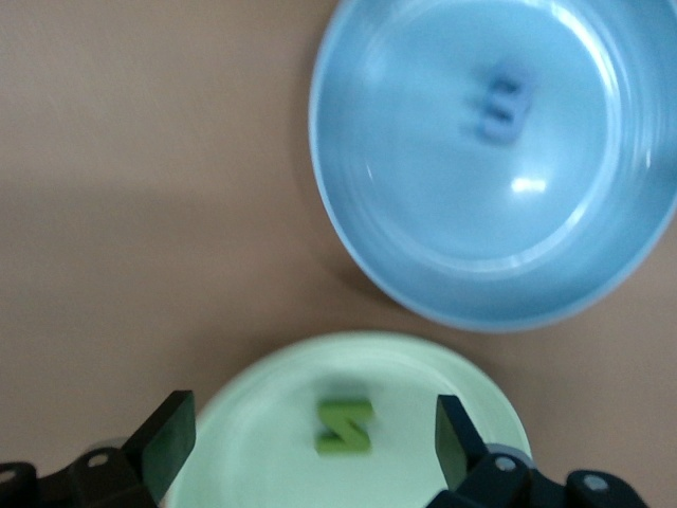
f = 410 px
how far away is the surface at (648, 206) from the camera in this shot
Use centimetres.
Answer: 21.6 centimetres
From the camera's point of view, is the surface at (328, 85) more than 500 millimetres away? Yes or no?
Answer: No
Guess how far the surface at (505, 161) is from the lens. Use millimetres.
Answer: 221 millimetres
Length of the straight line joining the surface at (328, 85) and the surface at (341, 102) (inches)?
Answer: 0.4 inches
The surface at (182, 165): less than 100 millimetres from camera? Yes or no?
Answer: No
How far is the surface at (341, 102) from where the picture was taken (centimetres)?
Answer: 20.0 centimetres
